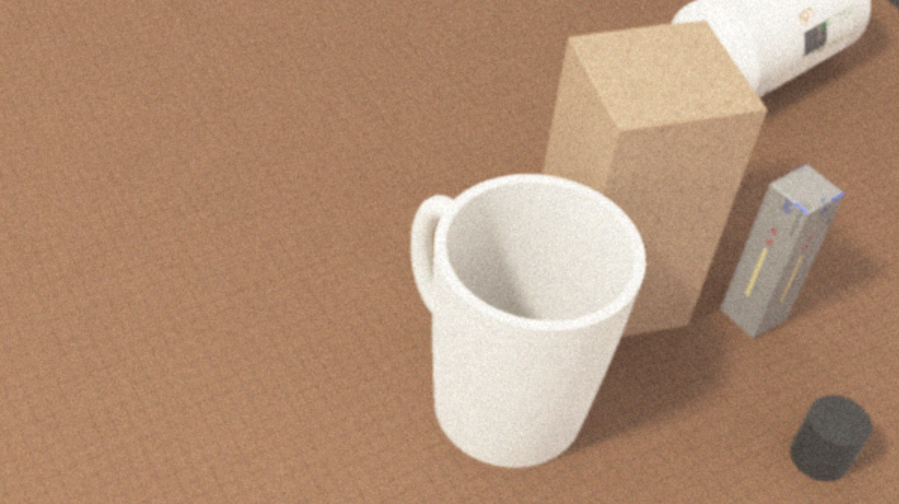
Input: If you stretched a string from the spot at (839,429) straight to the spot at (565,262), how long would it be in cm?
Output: around 14.5 centimeters
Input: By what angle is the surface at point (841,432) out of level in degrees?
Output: around 0 degrees
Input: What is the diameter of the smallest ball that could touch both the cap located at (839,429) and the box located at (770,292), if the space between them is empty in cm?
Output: around 5.8 centimeters
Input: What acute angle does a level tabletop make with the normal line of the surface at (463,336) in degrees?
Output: around 3 degrees
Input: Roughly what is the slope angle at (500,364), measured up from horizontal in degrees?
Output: around 87 degrees
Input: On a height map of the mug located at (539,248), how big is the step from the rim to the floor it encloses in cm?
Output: around 11.1 centimeters
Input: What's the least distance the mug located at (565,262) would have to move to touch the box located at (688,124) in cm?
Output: around 0.4 centimeters
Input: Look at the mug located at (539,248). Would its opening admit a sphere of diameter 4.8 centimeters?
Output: yes
